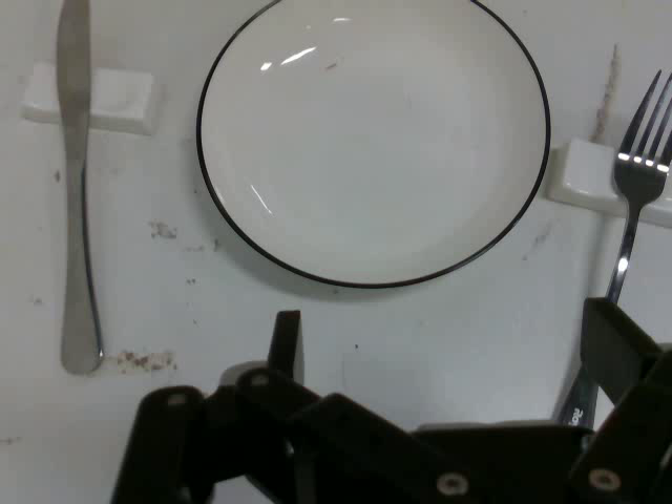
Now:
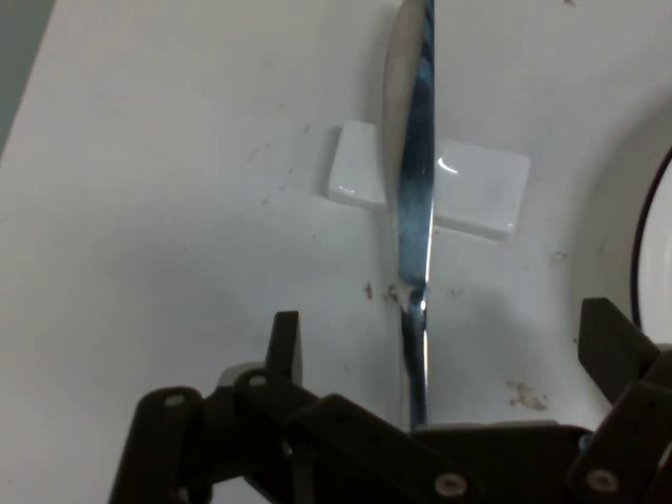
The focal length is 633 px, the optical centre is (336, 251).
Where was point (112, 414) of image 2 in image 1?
out of view
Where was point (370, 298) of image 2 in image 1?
[58, 181]
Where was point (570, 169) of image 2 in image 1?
[193, 87]
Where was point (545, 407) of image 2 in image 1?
[175, 235]
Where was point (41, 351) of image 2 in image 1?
out of view
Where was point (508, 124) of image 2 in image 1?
[153, 64]
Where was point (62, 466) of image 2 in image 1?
out of view
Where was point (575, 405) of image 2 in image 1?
[196, 231]
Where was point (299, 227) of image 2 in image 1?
[8, 140]
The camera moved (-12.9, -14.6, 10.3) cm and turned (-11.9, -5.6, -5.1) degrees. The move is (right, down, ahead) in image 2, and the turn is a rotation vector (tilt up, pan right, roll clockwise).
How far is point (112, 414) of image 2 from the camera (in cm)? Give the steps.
In image 1: out of view, so can't triangulate
Depth ≈ 26.2 cm
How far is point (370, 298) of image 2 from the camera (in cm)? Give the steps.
In image 1: (58, 181)
Lens distortion: small
With the camera's turn undone = (58, 181) rotated by (11.9, 5.6, 5.1) degrees = (131, 26)
Shift in y = 26 − 298 = -272 px
Pixels from centre = 26 − 251 = -225 px
Depth = (focal length × move down − pixels from centre × move ahead) / shift = (633 × (-14.6) − (-225) × 10.3) / (-272) = (-9241.8 − (-2317.5)) / (-272) = -6924.3 / (-272) = 25.5 cm
